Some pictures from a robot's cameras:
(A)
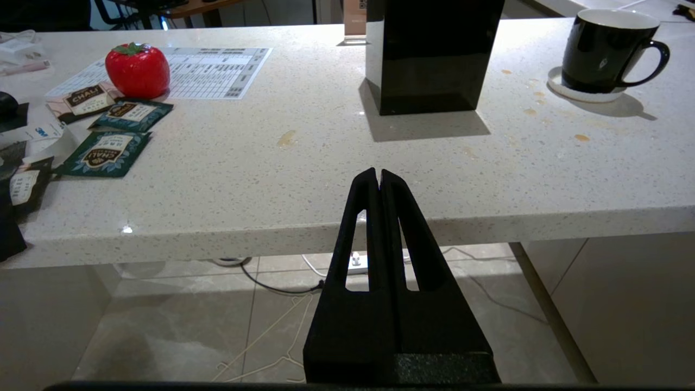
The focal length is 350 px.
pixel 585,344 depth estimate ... 97.5 cm
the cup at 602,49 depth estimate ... 44.7 cm
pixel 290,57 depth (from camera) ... 62.9 cm
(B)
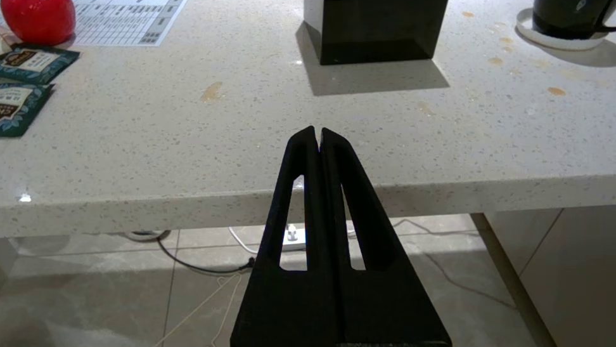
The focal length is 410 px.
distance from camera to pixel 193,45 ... 49.9 cm
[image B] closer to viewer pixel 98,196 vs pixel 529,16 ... pixel 98,196
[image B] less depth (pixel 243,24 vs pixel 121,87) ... pixel 121,87
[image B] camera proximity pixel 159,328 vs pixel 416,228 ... pixel 159,328
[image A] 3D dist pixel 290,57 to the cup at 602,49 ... 47.2 cm
